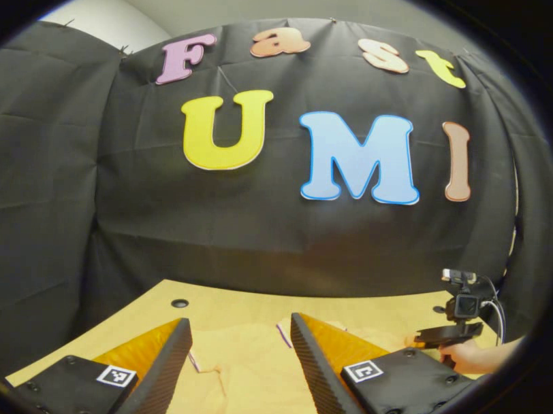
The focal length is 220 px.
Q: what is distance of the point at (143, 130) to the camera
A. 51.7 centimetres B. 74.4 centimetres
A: B.
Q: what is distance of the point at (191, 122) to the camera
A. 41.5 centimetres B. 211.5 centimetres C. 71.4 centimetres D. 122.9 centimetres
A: C.
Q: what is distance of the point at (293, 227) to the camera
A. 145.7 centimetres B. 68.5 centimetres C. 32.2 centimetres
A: B.
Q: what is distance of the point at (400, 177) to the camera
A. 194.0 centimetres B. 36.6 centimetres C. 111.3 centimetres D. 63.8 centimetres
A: D.
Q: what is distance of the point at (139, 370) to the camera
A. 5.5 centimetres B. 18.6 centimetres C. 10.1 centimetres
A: A.
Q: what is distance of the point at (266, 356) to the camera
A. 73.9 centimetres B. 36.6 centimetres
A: B.
